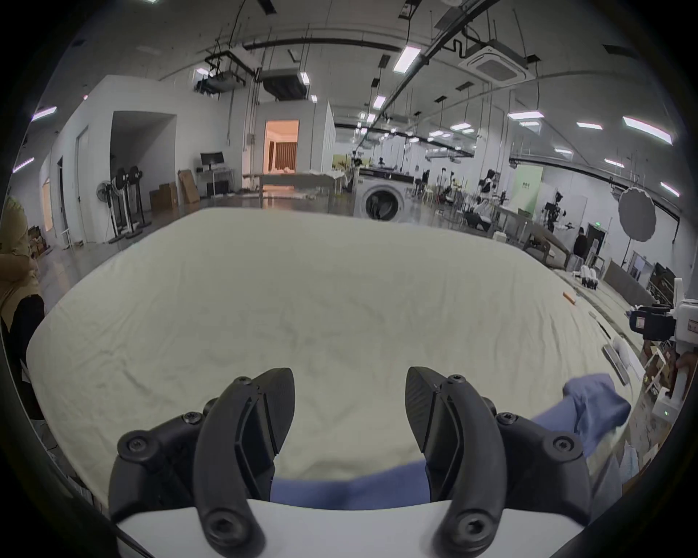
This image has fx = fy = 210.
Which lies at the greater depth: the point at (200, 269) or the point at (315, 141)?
point at (315, 141)
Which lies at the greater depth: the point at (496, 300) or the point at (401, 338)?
point at (496, 300)
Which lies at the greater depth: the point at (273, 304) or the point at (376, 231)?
point at (376, 231)
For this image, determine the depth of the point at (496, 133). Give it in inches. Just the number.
176
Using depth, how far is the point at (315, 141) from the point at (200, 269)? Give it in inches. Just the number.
261
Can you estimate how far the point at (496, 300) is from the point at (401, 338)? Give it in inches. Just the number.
13
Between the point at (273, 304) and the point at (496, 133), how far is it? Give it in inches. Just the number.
318
